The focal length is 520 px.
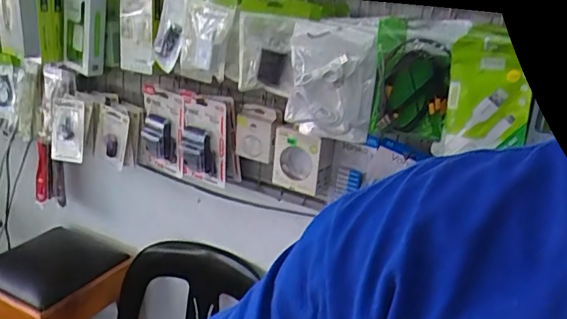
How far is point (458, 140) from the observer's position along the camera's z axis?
0.685m

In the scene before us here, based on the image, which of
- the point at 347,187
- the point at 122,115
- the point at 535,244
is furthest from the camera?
the point at 122,115

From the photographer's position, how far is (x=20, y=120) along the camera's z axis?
1.252 m

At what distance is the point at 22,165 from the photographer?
1.398 metres

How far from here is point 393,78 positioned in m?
0.748

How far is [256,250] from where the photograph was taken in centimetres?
124.0

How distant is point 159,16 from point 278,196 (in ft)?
1.490

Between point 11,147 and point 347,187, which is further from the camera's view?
point 11,147

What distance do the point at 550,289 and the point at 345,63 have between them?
23.17 inches

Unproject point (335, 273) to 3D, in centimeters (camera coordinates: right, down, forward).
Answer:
(2.7, 5.9, 27.0)

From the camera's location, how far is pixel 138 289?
128.8cm

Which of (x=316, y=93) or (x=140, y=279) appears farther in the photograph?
(x=140, y=279)

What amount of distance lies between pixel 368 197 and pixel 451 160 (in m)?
0.048

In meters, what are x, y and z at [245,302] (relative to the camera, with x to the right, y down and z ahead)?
(-0.025, 0.095, 0.343)

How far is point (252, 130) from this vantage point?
3.367 feet

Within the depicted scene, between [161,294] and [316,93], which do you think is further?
[161,294]

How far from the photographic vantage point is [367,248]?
0.260 meters

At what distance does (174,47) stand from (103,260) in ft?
2.269

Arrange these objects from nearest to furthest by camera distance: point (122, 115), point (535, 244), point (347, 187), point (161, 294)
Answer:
point (535, 244) < point (347, 187) < point (122, 115) < point (161, 294)

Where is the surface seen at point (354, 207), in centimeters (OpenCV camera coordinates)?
(4.0, 2.7, 28.9)

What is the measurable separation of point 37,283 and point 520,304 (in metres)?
1.272

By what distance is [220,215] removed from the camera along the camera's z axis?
1.228 m

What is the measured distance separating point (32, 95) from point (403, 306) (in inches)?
49.42
